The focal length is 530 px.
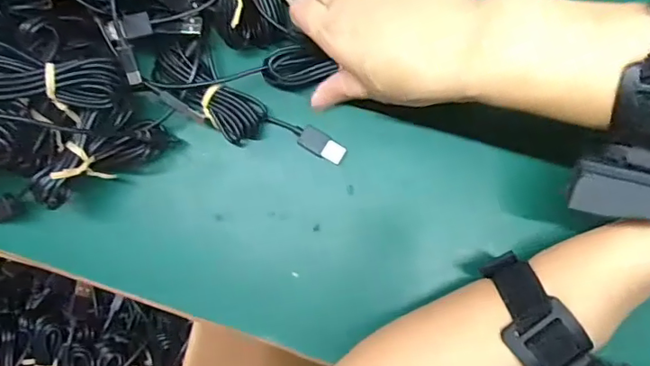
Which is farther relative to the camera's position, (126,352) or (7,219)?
(126,352)

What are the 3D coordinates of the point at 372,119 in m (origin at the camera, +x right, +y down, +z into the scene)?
(0.031, -0.041, 0.351)

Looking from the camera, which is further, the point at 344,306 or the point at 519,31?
the point at 344,306

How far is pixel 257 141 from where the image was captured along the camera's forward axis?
36.0 centimetres

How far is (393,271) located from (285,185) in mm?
90

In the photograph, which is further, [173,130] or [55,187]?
[173,130]

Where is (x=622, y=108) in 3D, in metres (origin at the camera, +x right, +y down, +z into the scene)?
(0.124, -0.031, 0.230)

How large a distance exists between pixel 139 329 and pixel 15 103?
0.746 ft

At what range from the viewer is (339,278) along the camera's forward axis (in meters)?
0.344

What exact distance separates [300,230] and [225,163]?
7.0 cm

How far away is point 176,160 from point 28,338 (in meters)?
0.207

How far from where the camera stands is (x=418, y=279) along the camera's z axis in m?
0.347

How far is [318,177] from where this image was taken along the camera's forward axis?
1.149ft

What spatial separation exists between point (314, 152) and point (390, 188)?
0.054 m

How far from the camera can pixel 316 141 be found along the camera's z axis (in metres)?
0.351

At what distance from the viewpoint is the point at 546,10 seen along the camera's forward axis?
242 mm

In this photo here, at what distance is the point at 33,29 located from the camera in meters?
0.315

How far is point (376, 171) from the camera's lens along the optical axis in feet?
1.147

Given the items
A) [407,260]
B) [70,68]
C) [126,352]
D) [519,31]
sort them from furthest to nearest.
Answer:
[126,352] > [407,260] > [70,68] > [519,31]

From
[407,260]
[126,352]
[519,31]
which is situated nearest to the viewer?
[519,31]

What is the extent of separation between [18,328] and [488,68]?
403 mm

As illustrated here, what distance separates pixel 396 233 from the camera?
348mm

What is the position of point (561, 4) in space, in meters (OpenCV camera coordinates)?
(0.104, -0.078, 0.241)
